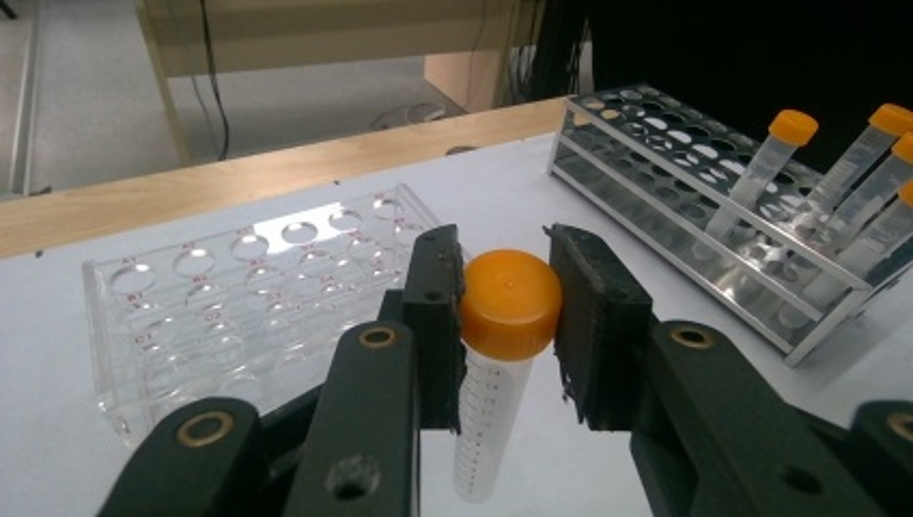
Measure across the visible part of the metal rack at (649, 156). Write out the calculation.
True span ≈ 23.8 cm
Opposite edges: (590, 96), (856, 311)
Span in pixels = √((856 - 590)² + (311 - 96)²) = 342 px
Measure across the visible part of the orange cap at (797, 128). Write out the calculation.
True span ≈ 2.0 cm
Opposite edges: (776, 118), (810, 135)
Span in pixels = √((810 - 776)² + (135 - 118)²) = 38 px
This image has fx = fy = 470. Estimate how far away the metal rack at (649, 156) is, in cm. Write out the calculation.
Depth = focal length × true span / span in pixels = 470 × 23.8 / 342 = 32.7 cm
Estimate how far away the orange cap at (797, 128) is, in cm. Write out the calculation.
Depth = focal length × true span / span in pixels = 470 × 2.0 / 38 = 24.7 cm
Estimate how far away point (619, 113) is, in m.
0.376
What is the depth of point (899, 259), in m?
0.265
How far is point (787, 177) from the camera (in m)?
0.326
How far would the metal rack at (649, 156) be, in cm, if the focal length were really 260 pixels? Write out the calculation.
Depth = focal length × true span / span in pixels = 260 × 23.8 / 342 = 18.1 cm
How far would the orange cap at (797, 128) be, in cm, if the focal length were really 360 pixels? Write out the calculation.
Depth = focal length × true span / span in pixels = 360 × 2.0 / 38 = 18.9 cm
